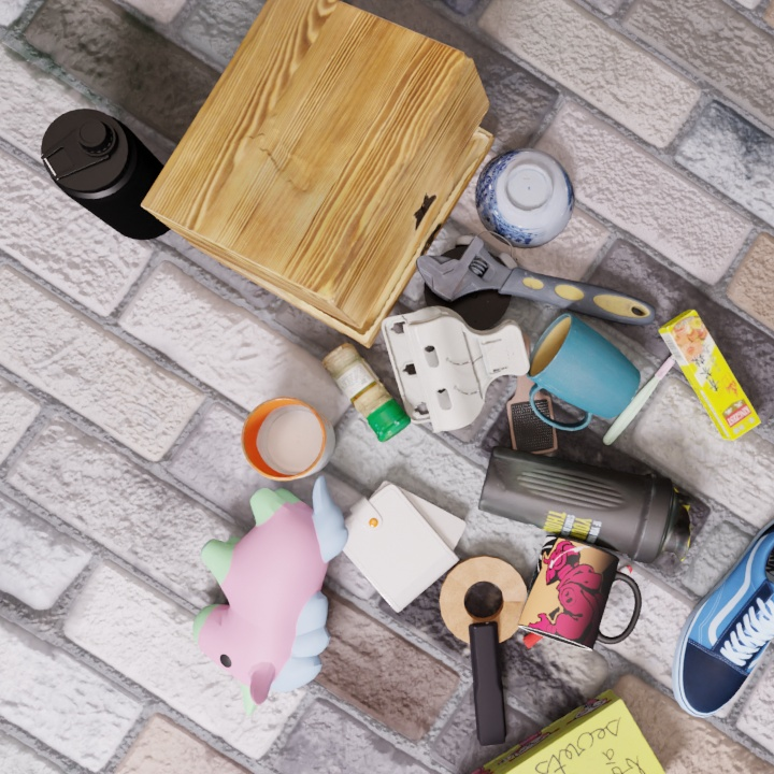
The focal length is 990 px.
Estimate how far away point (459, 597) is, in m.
1.04
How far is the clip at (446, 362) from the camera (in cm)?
102.7
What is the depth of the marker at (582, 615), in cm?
107.3
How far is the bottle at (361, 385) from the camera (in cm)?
105.6
